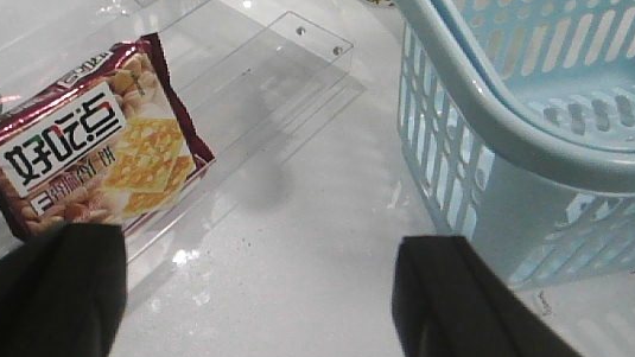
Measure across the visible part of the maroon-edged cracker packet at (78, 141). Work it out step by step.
Actual span ≈ 10.9 cm
Endpoints: (48, 87), (125, 224)
Span in the image = √((125 - 48)² + (224 - 87)²) = 157 px
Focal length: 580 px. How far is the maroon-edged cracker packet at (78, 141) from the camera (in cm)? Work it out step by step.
Depth = focal length · actual span / span in the image = 580 · 10.9 / 157 = 40.3 cm
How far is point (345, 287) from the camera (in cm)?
40.3
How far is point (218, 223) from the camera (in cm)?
44.2
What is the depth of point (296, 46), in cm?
57.2
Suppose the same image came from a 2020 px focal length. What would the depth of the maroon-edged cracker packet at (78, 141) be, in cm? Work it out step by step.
Depth = focal length · actual span / span in the image = 2020 · 10.9 / 157 = 140.2 cm
